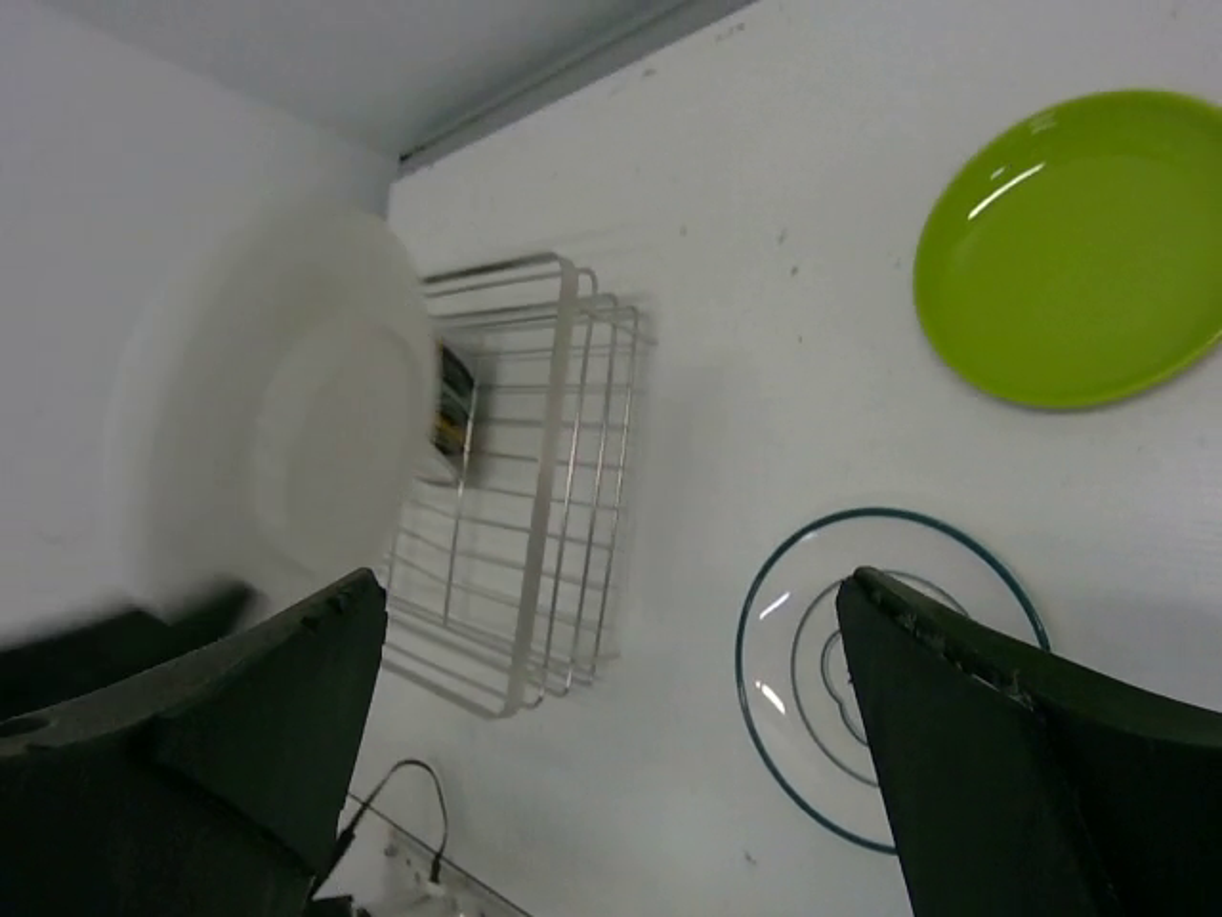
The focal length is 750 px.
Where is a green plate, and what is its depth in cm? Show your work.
Pixel: (1079, 251)
Edges: (1067, 102), (1067, 409)
Apparent size = 409 − 102 = 307 px
True size ≈ 15.2 cm
Distance from the camera = focal length × true size / apparent size = 750 × 15.2 / 307 = 37.1 cm
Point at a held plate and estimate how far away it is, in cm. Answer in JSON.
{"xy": [289, 449], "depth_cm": 27.2}
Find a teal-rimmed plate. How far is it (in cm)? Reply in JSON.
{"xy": [804, 686], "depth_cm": 44.3}
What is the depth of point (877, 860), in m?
0.40
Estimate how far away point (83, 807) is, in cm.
6.4
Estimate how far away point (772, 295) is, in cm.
49.0
